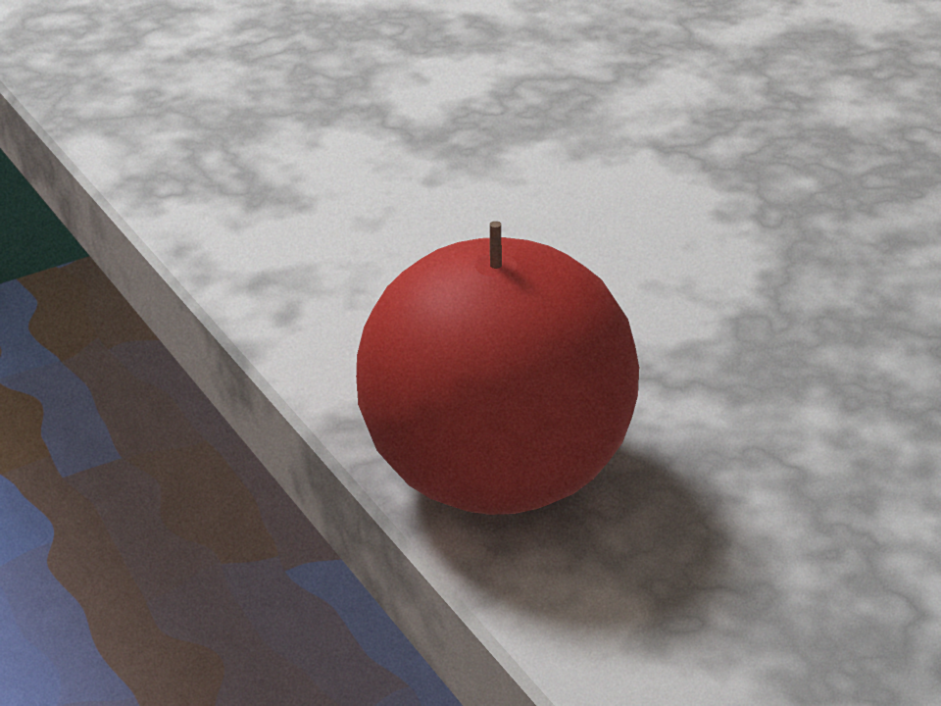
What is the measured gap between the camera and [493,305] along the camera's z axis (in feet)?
1.22

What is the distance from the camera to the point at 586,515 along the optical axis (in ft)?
1.32

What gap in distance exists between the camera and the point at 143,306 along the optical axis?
20.17 inches

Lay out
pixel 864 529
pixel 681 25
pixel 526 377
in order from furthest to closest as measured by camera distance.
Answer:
1. pixel 681 25
2. pixel 864 529
3. pixel 526 377

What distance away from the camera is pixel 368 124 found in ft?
1.81

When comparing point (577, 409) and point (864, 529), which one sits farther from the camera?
point (864, 529)

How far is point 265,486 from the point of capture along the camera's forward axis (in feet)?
5.19

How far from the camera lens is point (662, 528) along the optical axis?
0.40m

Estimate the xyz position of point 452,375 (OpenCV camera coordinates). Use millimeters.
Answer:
(-4, 4, 367)

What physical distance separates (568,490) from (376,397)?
4.6cm

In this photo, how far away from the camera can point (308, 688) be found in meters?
1.38

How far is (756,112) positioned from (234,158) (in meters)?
0.16

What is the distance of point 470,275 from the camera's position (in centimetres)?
37.7

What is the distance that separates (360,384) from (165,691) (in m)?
1.05

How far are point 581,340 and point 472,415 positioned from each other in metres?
0.03

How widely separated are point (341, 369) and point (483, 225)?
0.251 feet

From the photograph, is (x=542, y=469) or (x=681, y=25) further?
(x=681, y=25)

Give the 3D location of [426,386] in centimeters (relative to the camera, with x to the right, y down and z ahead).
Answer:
(-0.9, 0.7, 36.9)

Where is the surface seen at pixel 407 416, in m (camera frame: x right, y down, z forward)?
(-0.013, 0.013, 0.373)

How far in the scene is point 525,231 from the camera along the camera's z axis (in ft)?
1.64

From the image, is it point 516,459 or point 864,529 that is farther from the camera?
point 864,529

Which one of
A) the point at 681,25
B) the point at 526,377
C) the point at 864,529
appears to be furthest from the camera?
the point at 681,25
